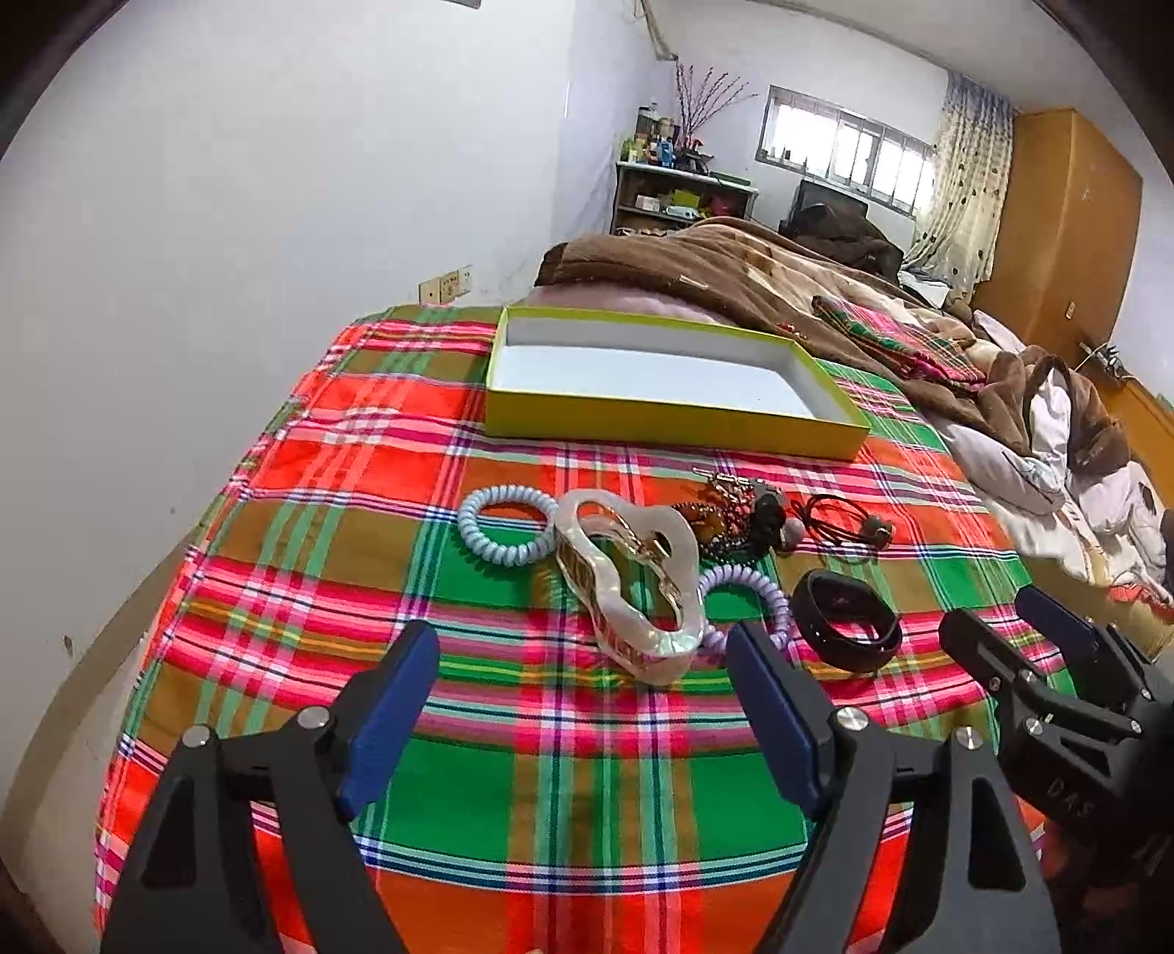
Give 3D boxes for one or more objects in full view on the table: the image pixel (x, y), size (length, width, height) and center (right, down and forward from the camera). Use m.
1. white hair claw clip: [659, 537], [0.092, 0.047, 0.037], [0.016, 0.040, 0.181] m
2. black fitness band: [821, 598], [0.069, 0.050, 0.021], [0.123, 0.068, 0.179] m

